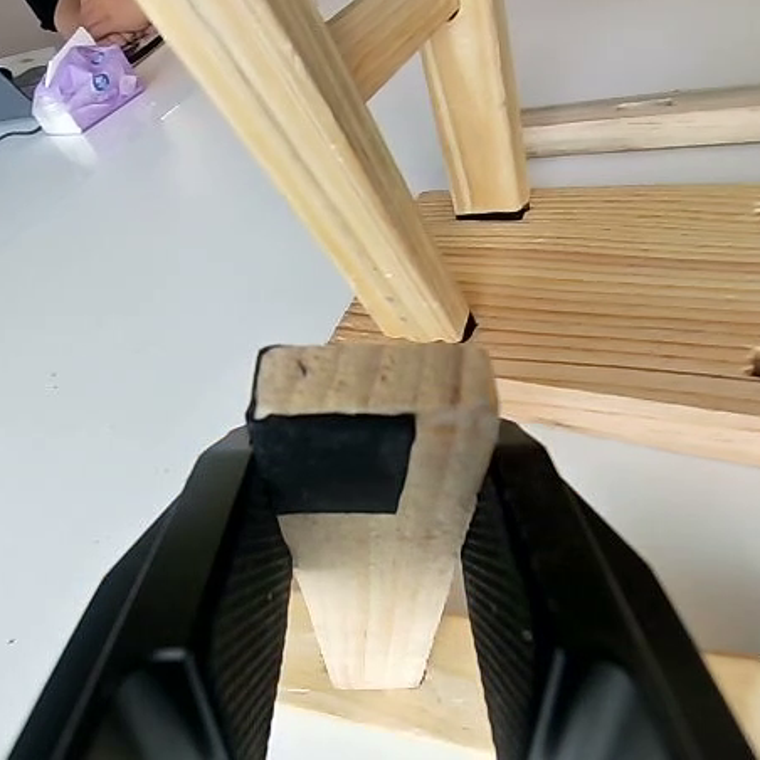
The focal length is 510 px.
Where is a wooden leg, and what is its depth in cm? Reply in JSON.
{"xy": [237, 15], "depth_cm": 11.8}
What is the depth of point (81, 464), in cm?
26.4
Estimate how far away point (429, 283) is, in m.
0.186
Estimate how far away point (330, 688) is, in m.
0.135
